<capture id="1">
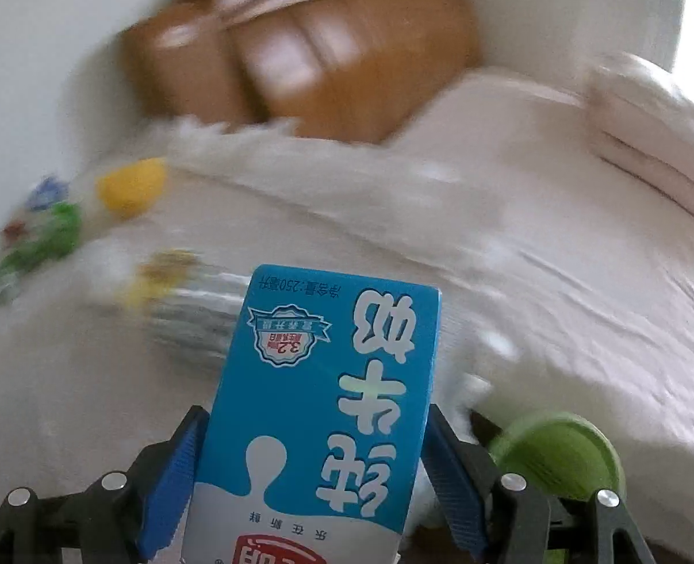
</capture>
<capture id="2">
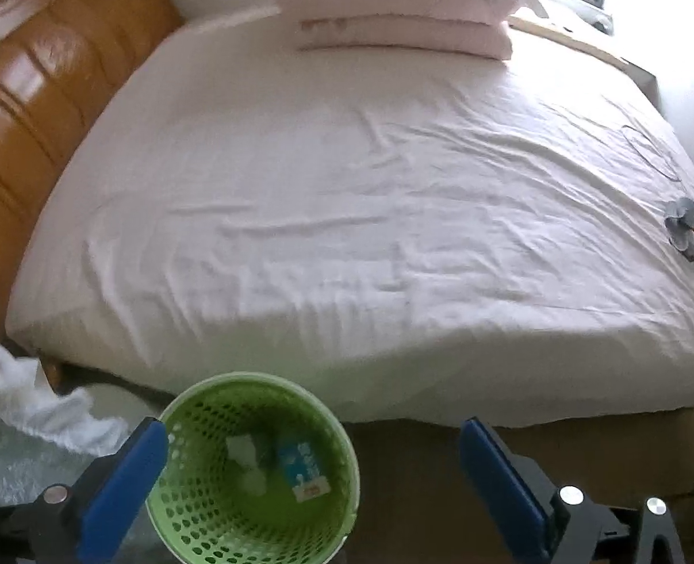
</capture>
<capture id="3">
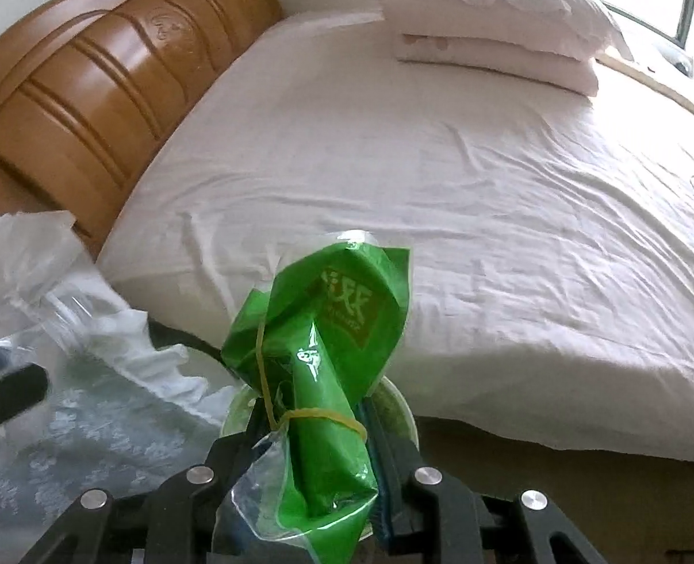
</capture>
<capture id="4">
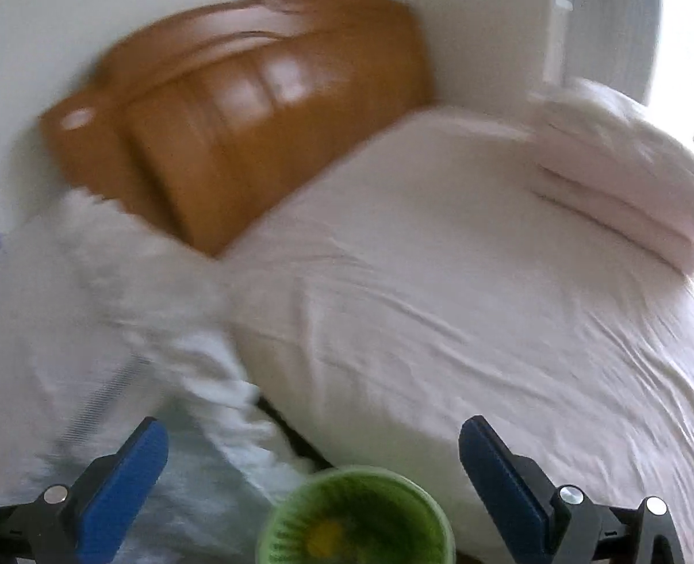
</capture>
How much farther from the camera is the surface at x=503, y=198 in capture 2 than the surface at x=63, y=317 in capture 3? 291 millimetres
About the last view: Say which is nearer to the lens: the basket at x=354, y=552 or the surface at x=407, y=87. The basket at x=354, y=552
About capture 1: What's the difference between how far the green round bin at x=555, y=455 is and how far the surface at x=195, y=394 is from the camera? Around 300 millimetres
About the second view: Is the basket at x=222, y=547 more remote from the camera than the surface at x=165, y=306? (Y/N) N
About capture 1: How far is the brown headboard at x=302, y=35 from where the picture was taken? Around 568 millimetres
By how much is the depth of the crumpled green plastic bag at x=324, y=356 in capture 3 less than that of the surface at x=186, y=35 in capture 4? 508 millimetres
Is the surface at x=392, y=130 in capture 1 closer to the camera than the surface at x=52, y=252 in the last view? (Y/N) N
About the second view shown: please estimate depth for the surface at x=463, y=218 Around 542 millimetres
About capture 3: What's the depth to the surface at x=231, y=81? Around 970 millimetres
